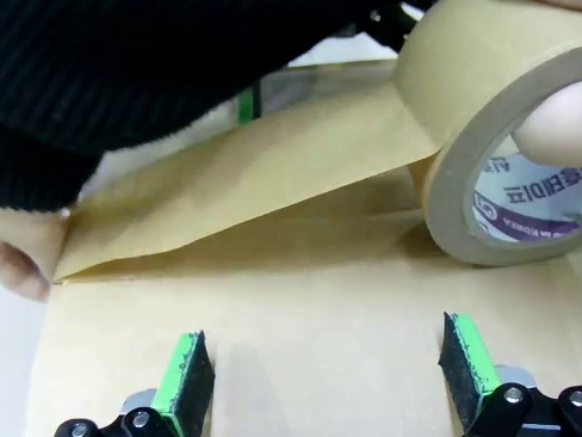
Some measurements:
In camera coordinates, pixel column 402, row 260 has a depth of 16 centimetres.
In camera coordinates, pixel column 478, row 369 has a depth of 10 centimetres.
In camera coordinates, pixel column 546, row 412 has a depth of 8 centimetres.
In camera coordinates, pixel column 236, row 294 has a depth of 16 centimetres.
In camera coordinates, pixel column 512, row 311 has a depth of 14 centimetres.
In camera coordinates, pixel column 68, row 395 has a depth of 14 centimetres.
